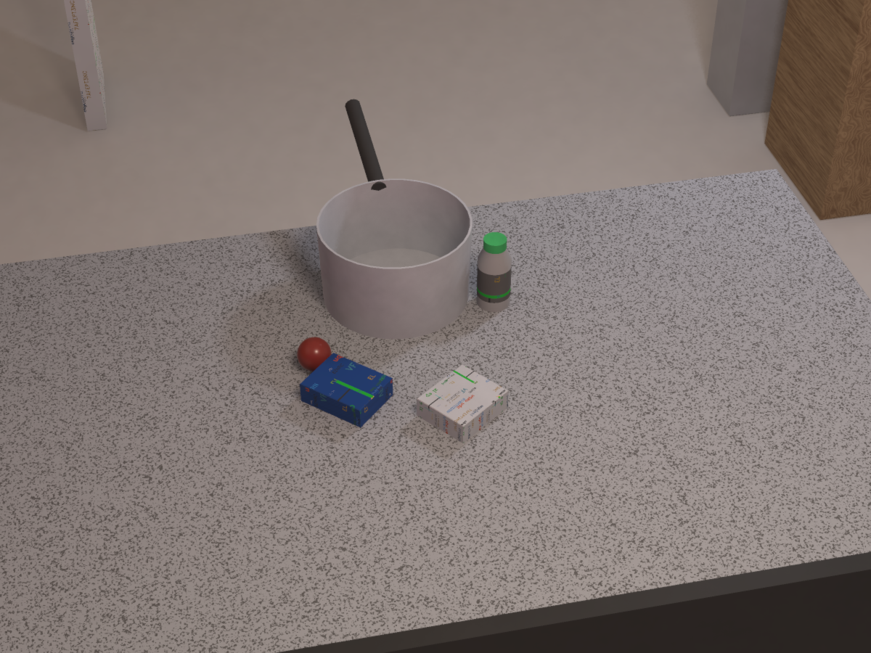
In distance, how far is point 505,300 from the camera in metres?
1.875

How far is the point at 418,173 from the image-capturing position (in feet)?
10.746

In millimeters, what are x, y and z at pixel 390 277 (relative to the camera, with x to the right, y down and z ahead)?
(-56, -60, 1772)

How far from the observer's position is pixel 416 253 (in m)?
1.974

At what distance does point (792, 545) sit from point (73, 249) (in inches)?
75.92

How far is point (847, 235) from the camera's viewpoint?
121.37 inches

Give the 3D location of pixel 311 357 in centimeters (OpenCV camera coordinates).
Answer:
(-15.2, 3.8, 176.2)

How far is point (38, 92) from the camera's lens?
11.679ft

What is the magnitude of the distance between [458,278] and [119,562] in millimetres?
561

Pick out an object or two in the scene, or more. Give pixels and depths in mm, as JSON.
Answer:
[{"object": "ball", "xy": [313, 352], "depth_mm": 1762}, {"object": "box", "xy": [462, 403], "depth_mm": 1701}]

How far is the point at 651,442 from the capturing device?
5.544ft

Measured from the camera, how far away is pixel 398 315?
5.948 ft

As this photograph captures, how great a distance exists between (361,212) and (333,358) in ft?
0.844

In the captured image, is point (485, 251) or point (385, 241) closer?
point (485, 251)

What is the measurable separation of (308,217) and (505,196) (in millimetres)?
441

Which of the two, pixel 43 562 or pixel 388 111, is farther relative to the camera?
pixel 388 111

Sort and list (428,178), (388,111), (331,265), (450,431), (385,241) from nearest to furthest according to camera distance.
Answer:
(450,431) < (331,265) < (385,241) < (428,178) < (388,111)

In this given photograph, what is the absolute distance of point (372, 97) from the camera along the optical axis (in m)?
3.536
